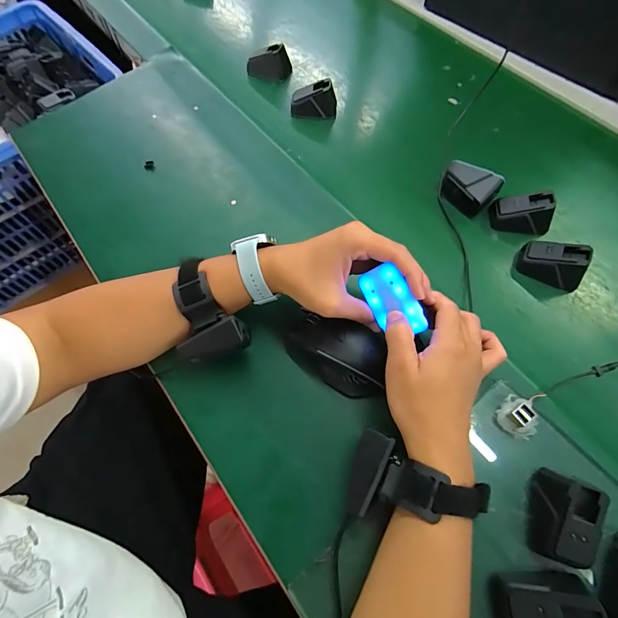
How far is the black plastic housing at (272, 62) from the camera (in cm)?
58.8
